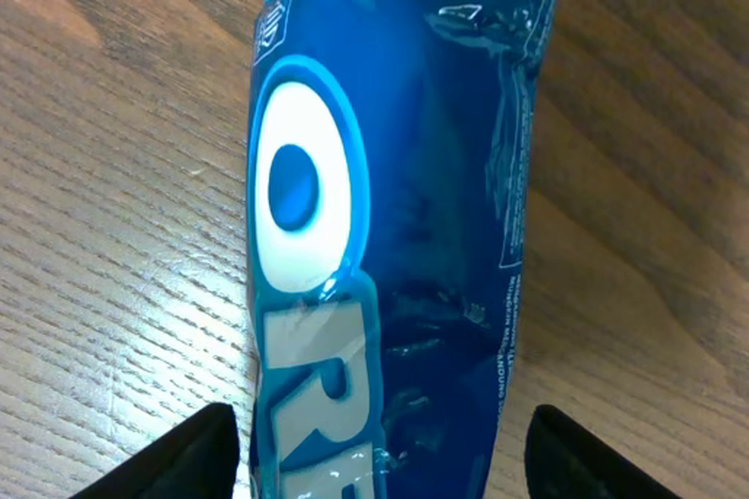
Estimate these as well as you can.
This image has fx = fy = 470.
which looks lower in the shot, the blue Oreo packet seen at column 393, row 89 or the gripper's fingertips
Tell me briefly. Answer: In the shot, the gripper's fingertips appear lower than the blue Oreo packet seen at column 393, row 89.
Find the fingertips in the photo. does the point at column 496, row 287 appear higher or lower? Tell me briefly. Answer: In the photo, the point at column 496, row 287 appears higher than the fingertips.
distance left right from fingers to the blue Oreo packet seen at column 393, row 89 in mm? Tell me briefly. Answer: Maybe 3 mm right.
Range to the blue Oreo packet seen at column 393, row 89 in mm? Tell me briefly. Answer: It's roughly 60 mm from the lens.
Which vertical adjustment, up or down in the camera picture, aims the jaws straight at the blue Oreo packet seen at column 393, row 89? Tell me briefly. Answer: The answer is up.
